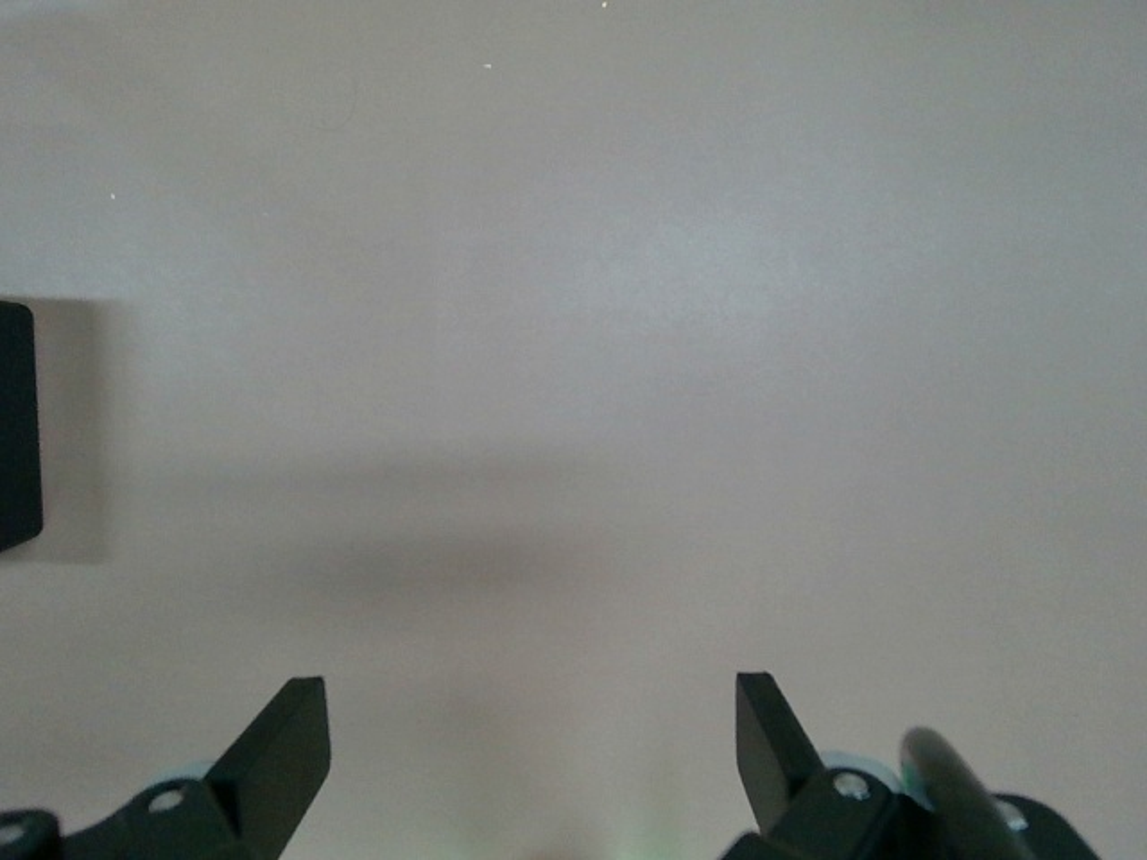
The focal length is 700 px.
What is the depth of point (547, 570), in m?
0.666
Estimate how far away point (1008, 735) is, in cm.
67.2
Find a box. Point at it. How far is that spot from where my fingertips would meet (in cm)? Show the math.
Where the fingertips would meet: at (532, 685), depth ≈ 16.4 cm
Box: at (15, 421), depth ≈ 62.7 cm
Ahead = object depth − fingertip depth = 62.7 − 16.4 = 46.3 cm
Right of the fingertips ≈ -50.3 cm
Down from the fingertips ≈ -7.0 cm
Distance = √(ahead² + right² + down²) = √(46.3² + (-50.3)² + (-7.0)²) = 68.7 cm
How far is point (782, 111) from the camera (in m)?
0.608
